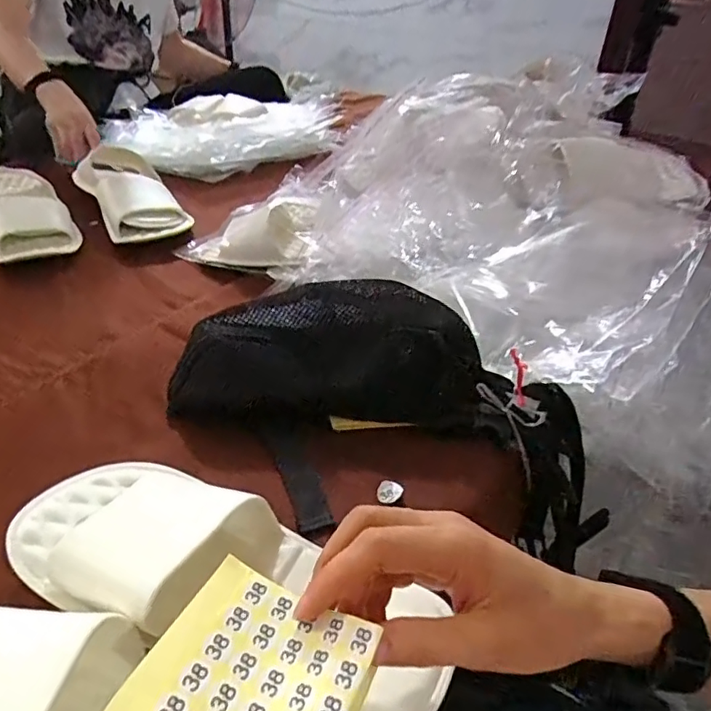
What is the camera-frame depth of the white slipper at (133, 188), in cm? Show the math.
Opposite edges: (100, 144), (174, 236)
True size parallel to the image plane ~ 17.2 cm
Size in pixels = sqrt((174 - 100)**2 + (236 - 144)**2) = 118 px
Focal length ~ 560 px
Depth = focal length * true size / size in pixels = 560 * 17.2 / 118 = 81.6 cm
